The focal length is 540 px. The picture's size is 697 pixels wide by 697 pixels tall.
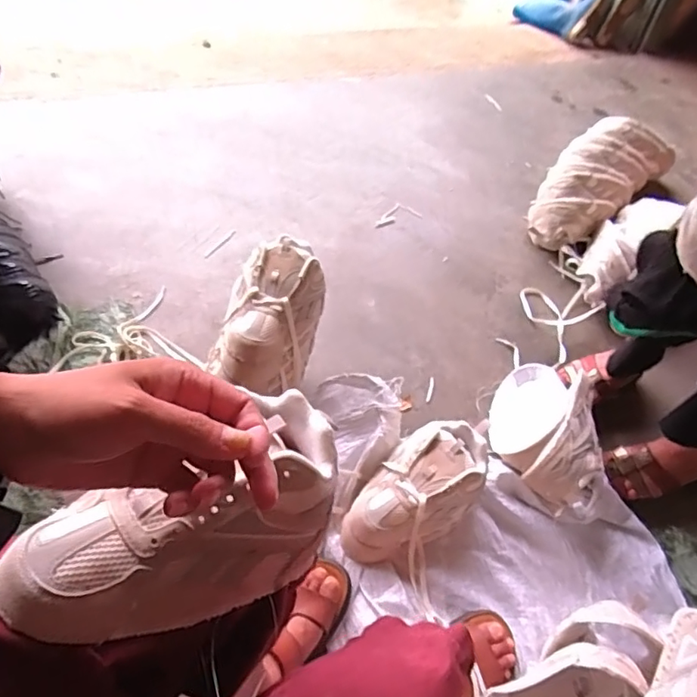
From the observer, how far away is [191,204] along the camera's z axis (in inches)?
48.14

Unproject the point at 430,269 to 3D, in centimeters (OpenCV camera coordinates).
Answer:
(18.2, -17.6, 120.3)

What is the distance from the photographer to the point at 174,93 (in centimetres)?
147.1

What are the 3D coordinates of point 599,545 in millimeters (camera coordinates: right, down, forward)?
(401, 315, 865)

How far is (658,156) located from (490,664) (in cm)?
120.8

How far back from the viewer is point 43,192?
116.8cm

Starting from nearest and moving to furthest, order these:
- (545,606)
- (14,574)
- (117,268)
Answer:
1. (14,574)
2. (545,606)
3. (117,268)

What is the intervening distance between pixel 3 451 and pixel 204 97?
1410 mm

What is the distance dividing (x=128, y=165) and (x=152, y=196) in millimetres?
112

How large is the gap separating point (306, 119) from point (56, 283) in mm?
771

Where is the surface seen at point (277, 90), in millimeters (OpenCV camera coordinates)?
(-199, -727, 1523)

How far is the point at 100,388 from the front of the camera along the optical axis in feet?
0.861

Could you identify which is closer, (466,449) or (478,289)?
(466,449)

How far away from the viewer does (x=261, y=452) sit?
0.288 m

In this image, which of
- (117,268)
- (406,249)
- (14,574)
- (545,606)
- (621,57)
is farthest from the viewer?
(621,57)

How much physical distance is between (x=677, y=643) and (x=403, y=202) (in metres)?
0.993

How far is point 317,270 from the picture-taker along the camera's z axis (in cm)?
85.7

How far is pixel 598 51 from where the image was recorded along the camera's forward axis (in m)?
1.795

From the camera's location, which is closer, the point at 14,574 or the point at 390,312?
the point at 14,574

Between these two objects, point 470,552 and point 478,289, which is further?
point 478,289

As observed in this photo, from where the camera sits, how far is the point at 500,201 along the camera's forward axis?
133.5 centimetres

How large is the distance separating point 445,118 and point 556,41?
67.7cm

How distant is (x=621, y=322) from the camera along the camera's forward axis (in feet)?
2.576
